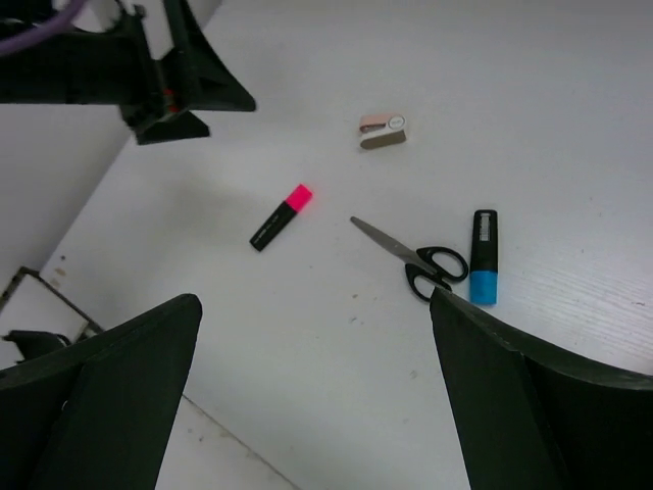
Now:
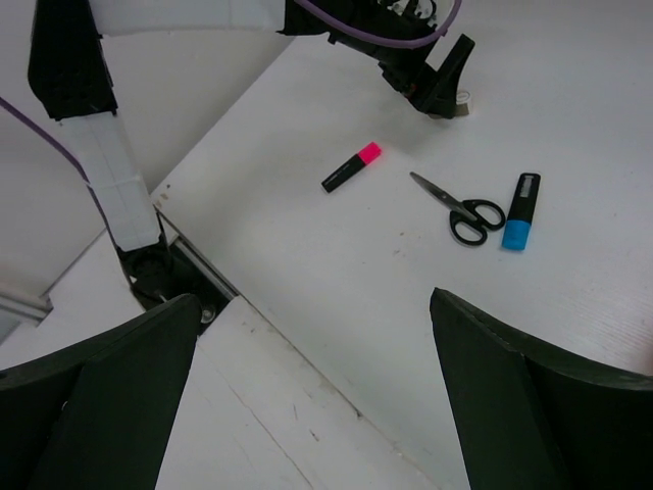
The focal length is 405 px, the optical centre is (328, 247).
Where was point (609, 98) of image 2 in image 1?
[551, 113]
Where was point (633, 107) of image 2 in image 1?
[577, 122]
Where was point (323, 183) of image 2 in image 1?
[252, 241]
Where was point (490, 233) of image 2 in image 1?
[454, 287]
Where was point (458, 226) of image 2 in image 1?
[417, 281]
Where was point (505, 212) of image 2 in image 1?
[466, 260]
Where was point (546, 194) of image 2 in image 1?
[506, 233]
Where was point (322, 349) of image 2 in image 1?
[289, 453]
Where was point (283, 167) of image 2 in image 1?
[200, 223]
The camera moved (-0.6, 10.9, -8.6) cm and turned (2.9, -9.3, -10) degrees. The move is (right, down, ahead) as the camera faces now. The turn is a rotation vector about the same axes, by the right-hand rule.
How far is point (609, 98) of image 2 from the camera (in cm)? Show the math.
Match in image 1: (551, 113)
Lens distortion: small
Corrected for the turn = (551, 113) rotated by (-2.9, 9.3, 10) degrees = (663, 172)
Disparity in y = 172 - 98 = 74 px
Pixels from centre = 172 - 247 = -75 px
Depth = (focal length * move down - pixels from centre * move ahead) / disparity = (405 * 10.9 - (-75) * (-8.6)) / 74 = (4414.5 - 645) / 74 = 3769.5 / 74 = 50.9 cm
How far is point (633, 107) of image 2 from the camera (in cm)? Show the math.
Match in image 1: (577, 122)
Lens distortion: small
Corrected for the turn = (577, 122) rotated by (-2.9, 9.3, 10) degrees = (694, 186)
Disparity in y = 186 - 107 = 79 px
Pixels from centre = 186 - 247 = -61 px
Depth = (focal length * move down - pixels from centre * move ahead) / disparity = (405 * 10.9 - (-61) * (-8.6)) / 79 = (4414.5 - 524.6) / 79 = 3889.9 / 79 = 49.2 cm
